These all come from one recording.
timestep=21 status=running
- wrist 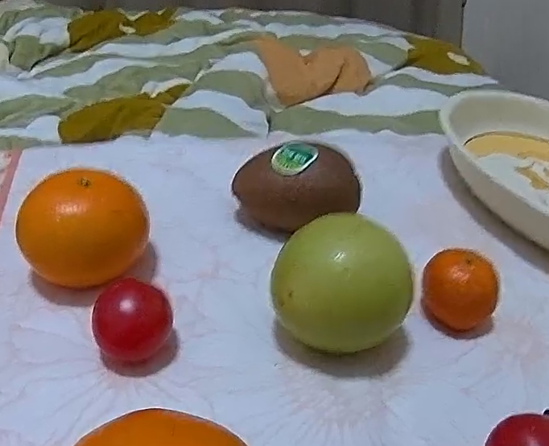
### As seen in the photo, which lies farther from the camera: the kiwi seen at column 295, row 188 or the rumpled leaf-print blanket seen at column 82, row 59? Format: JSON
{"estimate": "rumpled leaf-print blanket"}

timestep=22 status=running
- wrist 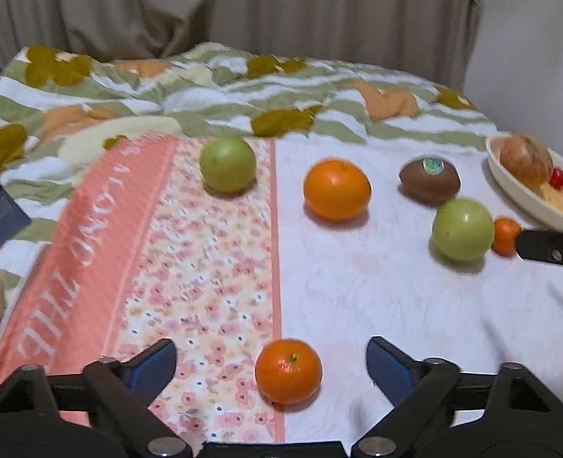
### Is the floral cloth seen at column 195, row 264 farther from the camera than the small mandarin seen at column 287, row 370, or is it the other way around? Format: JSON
{"estimate": "floral cloth"}

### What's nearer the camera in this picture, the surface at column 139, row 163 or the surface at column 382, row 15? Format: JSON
{"estimate": "surface at column 139, row 163"}

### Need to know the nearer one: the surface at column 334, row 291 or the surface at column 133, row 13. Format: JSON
{"estimate": "surface at column 334, row 291"}

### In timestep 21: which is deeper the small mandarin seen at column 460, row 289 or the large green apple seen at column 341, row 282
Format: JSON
{"estimate": "small mandarin"}

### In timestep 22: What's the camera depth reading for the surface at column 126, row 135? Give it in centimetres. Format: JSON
{"estimate_cm": 71.5}

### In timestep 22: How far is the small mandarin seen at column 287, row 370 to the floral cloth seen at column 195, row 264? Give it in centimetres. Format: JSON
{"estimate_cm": 11.8}

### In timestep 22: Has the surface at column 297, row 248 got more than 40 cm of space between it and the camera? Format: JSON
{"estimate": false}

